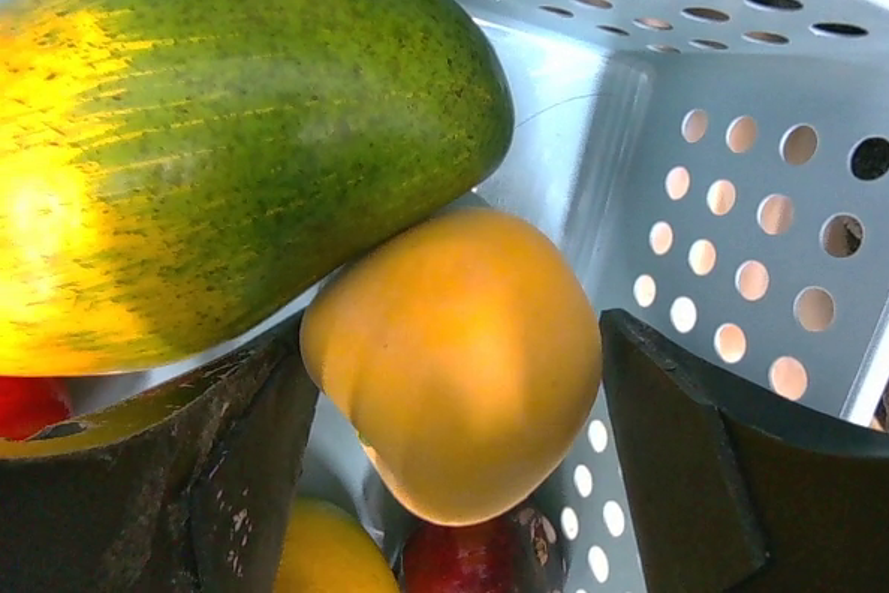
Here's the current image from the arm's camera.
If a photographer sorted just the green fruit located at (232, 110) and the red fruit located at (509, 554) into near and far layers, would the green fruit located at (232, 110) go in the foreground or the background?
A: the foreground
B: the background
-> A
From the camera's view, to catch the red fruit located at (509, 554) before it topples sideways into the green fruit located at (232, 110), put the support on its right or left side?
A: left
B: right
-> A
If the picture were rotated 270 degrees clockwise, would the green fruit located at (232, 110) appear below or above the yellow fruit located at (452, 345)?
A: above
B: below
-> B
